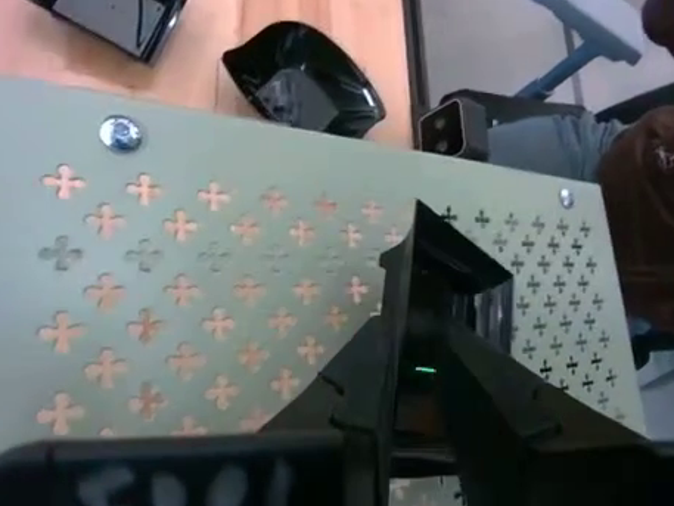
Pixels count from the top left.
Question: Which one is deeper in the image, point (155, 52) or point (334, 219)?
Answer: point (155, 52)

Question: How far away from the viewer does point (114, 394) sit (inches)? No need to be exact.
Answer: 4

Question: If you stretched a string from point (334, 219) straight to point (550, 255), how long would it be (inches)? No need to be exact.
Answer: 4

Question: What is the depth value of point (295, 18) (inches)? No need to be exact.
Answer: 13

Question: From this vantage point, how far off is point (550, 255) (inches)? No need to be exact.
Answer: 7

